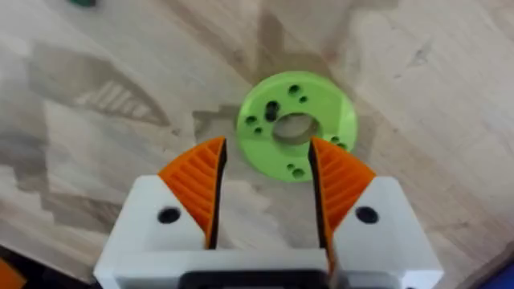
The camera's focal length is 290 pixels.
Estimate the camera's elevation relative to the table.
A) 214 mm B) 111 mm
A)

